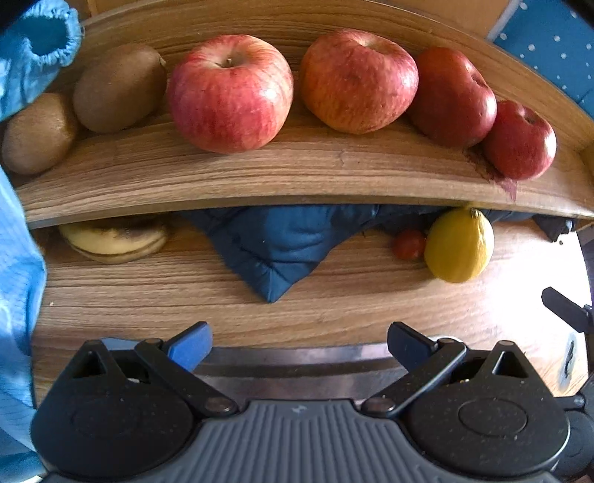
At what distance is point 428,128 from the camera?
0.154 m

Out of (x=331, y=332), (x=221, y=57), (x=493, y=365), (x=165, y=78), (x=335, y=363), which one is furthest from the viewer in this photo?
(x=331, y=332)

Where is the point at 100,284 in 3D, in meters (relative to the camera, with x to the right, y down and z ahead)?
(-0.150, 0.021, 0.170)

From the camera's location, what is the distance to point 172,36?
114 millimetres

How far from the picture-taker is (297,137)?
0.148 meters

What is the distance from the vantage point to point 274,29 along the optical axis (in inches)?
4.91

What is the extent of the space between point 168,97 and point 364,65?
0.093m

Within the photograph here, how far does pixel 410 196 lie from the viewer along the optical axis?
151 mm

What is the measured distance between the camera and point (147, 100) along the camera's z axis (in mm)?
119

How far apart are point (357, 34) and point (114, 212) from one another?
6.52 inches

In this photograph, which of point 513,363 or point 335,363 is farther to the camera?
point 335,363

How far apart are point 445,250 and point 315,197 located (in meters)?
0.105

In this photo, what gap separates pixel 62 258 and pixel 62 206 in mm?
82

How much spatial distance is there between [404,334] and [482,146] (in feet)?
0.531

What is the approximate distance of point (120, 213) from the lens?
0.426 ft

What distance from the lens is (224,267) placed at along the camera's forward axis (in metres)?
0.191

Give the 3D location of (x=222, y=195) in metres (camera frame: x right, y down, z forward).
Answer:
(-0.038, -0.031, 0.134)

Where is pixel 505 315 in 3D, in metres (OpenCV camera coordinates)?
(0.204, 0.057, 0.212)

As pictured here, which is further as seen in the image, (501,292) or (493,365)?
(501,292)

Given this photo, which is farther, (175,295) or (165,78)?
(175,295)

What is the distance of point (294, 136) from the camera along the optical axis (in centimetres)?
14.8

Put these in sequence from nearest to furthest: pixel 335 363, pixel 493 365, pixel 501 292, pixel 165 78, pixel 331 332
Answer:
pixel 493 365 → pixel 165 78 → pixel 335 363 → pixel 331 332 → pixel 501 292
